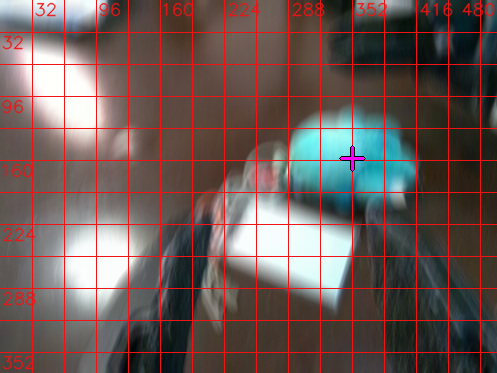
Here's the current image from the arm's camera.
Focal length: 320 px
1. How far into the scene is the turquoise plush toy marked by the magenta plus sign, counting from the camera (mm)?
Roughly 222mm.
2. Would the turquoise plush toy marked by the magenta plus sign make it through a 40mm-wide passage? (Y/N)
N.
